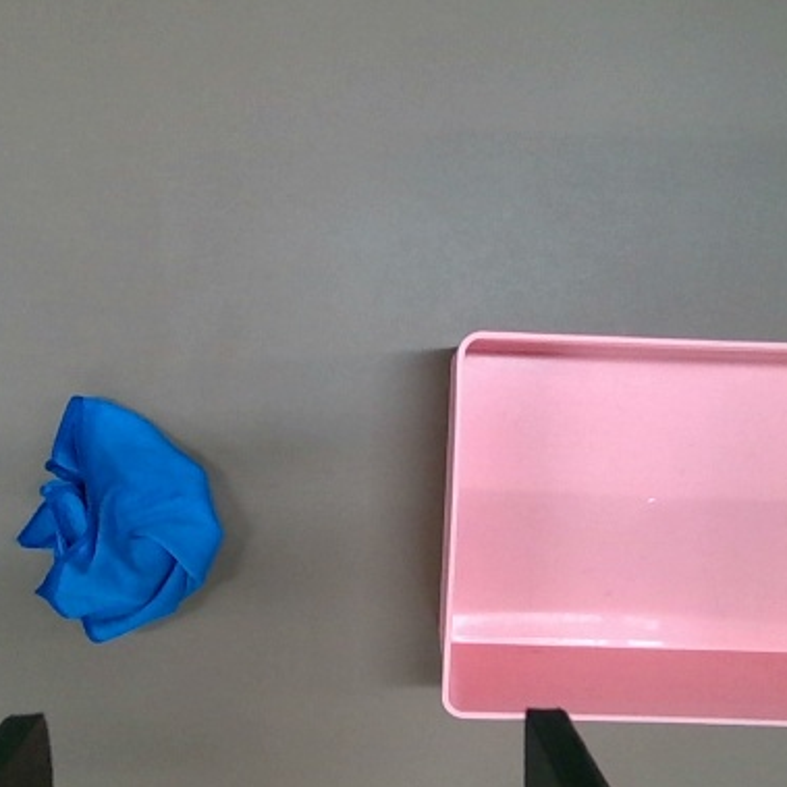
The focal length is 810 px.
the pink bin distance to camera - 23 in
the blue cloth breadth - 5 in
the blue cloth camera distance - 23 in
